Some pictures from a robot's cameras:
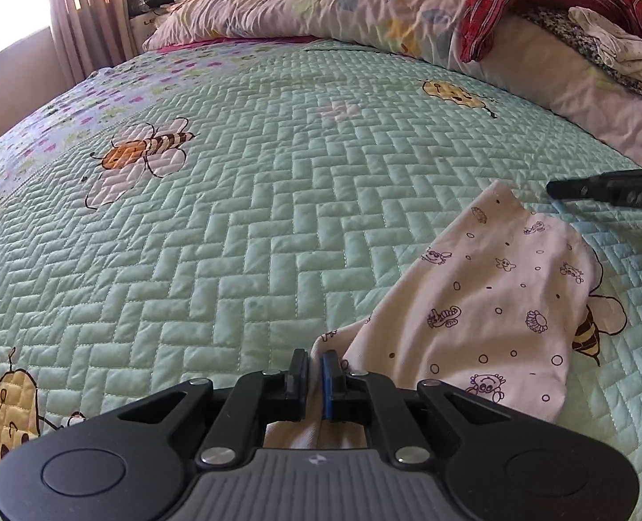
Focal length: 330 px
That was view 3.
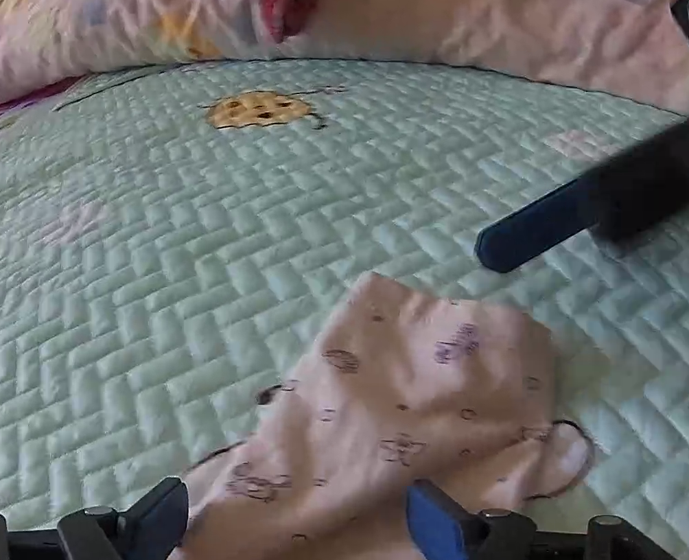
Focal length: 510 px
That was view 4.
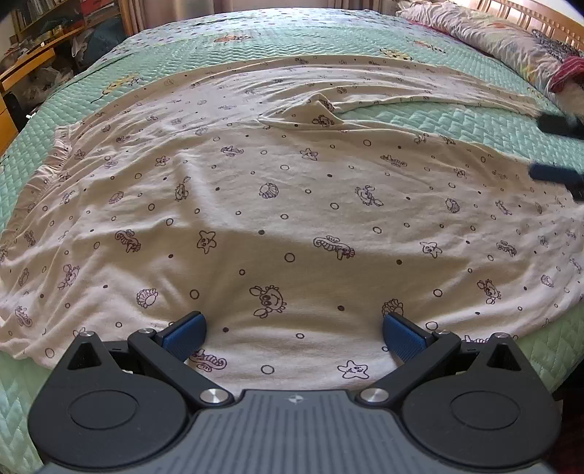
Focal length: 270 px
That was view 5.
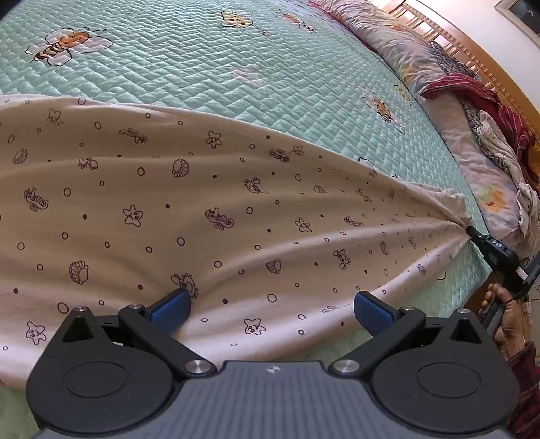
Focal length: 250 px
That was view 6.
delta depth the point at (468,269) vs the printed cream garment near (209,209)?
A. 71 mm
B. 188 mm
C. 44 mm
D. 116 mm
B. 188 mm
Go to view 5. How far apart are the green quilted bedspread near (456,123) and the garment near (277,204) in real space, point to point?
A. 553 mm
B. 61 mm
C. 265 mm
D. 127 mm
C. 265 mm
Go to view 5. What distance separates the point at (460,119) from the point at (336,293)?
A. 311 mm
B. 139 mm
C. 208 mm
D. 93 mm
A. 311 mm
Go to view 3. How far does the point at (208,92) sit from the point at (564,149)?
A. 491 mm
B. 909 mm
A. 491 mm
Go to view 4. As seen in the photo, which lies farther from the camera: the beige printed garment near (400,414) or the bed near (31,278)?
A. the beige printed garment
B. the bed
B. the bed
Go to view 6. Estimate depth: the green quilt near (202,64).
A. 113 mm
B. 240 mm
B. 240 mm
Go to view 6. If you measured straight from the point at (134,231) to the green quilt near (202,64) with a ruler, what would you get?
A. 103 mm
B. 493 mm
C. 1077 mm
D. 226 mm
D. 226 mm
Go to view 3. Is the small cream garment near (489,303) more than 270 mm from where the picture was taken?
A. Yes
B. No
B. No
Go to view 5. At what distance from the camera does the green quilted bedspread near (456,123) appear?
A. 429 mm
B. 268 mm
B. 268 mm
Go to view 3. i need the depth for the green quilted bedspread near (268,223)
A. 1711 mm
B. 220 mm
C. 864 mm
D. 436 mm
B. 220 mm
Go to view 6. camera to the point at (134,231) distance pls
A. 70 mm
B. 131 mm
B. 131 mm
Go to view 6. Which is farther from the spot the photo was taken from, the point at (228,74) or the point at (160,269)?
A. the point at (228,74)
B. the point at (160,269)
A. the point at (228,74)
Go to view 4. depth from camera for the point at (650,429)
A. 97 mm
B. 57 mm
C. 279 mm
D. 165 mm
D. 165 mm
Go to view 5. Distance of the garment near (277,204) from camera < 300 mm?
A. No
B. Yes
B. Yes
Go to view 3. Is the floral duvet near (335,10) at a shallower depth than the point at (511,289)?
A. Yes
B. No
B. No
